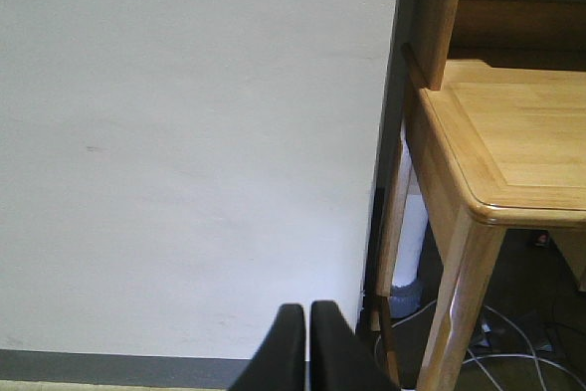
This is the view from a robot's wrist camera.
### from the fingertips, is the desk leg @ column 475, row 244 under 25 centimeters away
No

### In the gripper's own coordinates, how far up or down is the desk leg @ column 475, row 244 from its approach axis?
15.5 centimeters down

